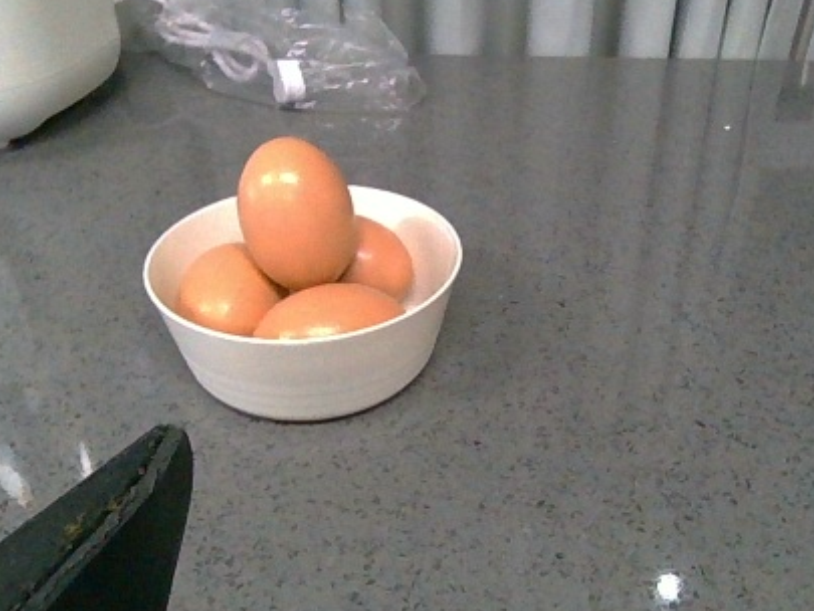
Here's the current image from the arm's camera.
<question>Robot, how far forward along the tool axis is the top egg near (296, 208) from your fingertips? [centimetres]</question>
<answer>about 18.4 cm</answer>
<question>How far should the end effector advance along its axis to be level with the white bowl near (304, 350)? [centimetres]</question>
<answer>about 13.7 cm</answer>
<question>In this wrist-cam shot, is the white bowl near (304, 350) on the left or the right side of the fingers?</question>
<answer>left</answer>
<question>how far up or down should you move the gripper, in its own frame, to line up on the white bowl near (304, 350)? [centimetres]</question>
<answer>8.3 cm down</answer>
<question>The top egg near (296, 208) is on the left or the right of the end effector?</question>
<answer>left</answer>
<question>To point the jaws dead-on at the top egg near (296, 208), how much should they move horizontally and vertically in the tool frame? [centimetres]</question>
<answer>5.9 cm left, 5.4 cm down</answer>
